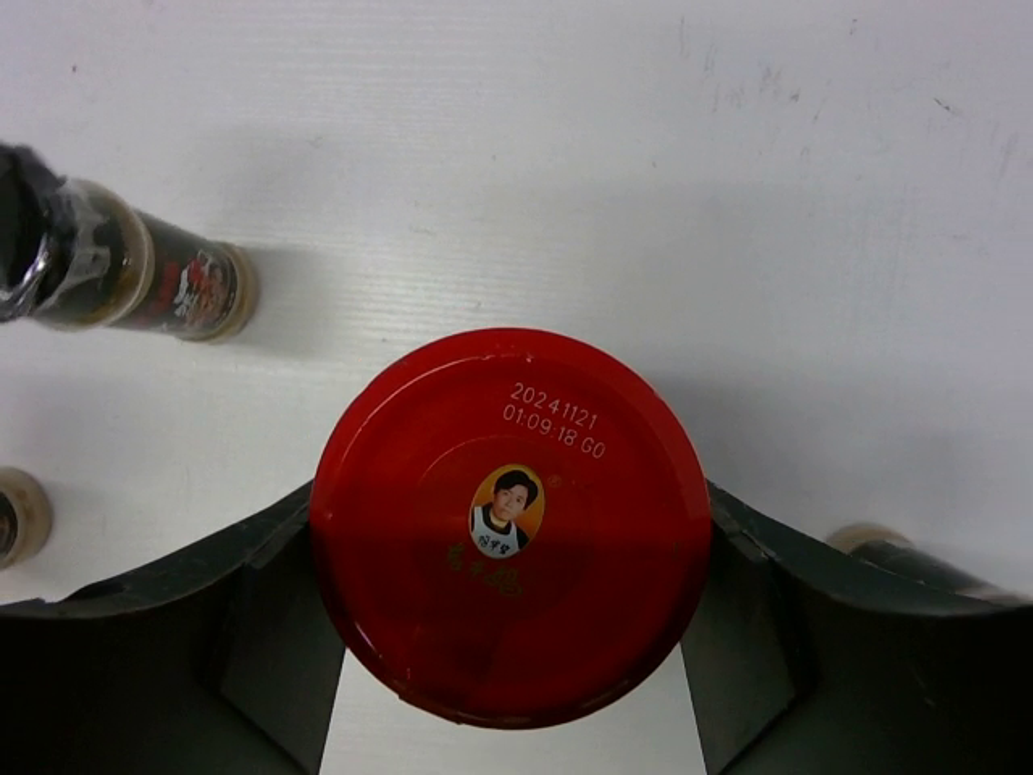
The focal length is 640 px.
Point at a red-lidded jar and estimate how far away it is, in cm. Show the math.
Pixel: (510, 507)
Edge pixels: (312, 528), (709, 528)
Span in the image = 709 − 312 = 397 px
Actual span ≈ 6.2 cm
Distance from the camera = focal length × actual span ÷ span in the image = 640 × 6.2 ÷ 397 = 10.0 cm
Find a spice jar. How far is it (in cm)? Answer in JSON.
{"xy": [87, 262], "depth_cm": 14.9}
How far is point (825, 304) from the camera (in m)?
0.236
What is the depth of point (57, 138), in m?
0.242
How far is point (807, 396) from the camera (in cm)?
23.7
